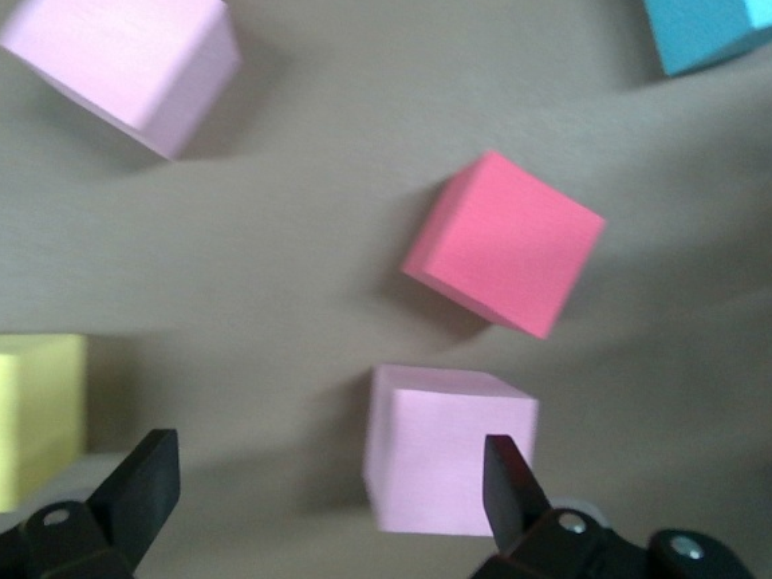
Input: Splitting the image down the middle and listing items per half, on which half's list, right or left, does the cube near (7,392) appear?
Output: left
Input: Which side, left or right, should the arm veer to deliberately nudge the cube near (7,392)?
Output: left
